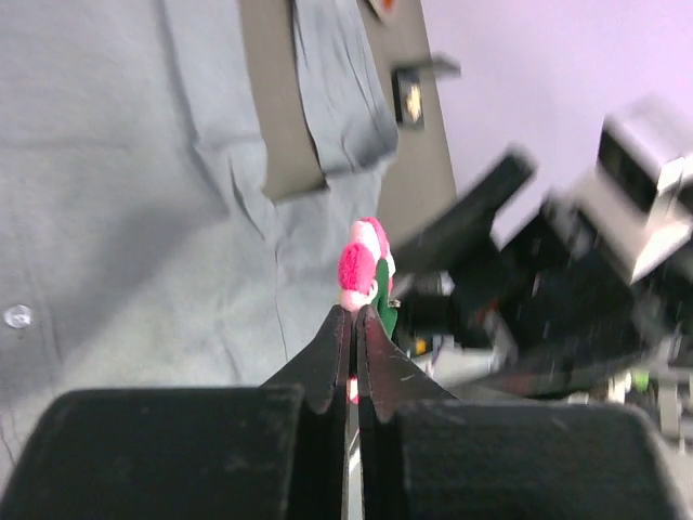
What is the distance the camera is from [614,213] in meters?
0.22

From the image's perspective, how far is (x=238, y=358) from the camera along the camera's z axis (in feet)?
1.12

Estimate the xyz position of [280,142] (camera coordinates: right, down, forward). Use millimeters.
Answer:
(-67, -111, 396)

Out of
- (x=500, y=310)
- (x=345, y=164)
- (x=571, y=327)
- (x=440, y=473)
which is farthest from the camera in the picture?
(x=345, y=164)

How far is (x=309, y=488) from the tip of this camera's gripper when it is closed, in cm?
10.2

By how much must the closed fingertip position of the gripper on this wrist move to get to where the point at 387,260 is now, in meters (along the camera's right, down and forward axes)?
(0.013, -0.019, 0.020)

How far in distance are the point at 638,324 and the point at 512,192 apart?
0.314 feet

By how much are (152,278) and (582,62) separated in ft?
2.13

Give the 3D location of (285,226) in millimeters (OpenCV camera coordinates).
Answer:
(-61, -31, 390)

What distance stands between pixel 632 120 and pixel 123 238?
290mm

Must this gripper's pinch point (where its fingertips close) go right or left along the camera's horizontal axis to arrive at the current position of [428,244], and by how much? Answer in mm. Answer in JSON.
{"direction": "right", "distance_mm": 46}

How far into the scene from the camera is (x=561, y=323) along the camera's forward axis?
0.751 ft

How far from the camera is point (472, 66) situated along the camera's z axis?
0.69 m

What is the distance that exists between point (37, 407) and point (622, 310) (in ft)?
0.96

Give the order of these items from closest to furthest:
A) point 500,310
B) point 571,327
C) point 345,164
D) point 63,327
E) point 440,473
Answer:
1. point 440,473
2. point 571,327
3. point 63,327
4. point 500,310
5. point 345,164

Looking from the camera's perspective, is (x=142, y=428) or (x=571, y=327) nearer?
(x=142, y=428)

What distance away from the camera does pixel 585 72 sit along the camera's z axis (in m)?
0.61

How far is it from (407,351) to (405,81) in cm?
37.0

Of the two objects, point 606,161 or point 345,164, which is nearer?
point 606,161

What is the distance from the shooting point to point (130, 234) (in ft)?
0.89

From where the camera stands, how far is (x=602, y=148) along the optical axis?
21.1 cm

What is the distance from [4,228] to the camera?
0.22 meters

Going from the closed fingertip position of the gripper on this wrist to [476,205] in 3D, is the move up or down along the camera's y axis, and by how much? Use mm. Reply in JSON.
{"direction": "up", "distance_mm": 52}

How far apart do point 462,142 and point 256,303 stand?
1.754 ft

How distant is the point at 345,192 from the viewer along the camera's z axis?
45.5cm

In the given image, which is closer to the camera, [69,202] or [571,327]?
[571,327]

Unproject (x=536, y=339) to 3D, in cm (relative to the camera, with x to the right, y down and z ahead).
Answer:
(10.6, 4.5, 24.3)
